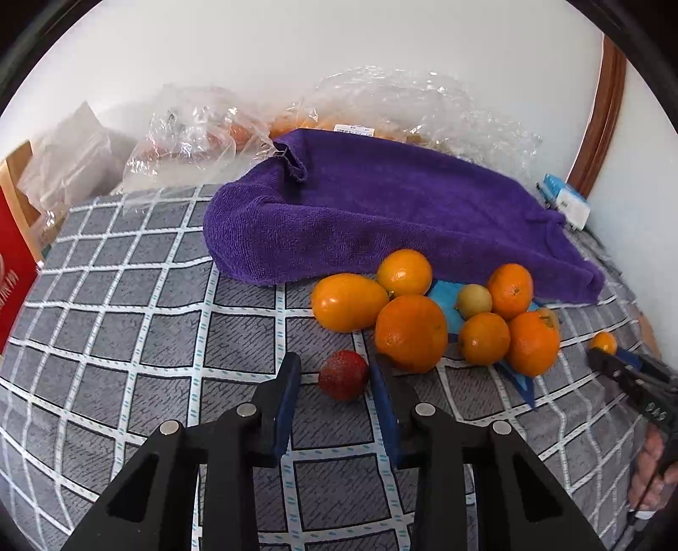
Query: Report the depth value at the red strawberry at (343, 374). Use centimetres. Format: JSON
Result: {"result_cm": 10.6}
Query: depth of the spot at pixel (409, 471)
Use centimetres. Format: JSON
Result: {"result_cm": 9.4}
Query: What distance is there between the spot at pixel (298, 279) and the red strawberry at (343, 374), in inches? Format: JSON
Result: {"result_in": 2.7}
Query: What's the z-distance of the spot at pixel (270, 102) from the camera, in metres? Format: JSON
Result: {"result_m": 0.348}
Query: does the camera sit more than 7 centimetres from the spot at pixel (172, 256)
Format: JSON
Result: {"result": true}
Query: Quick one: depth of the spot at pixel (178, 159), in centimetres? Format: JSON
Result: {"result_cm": 21.5}
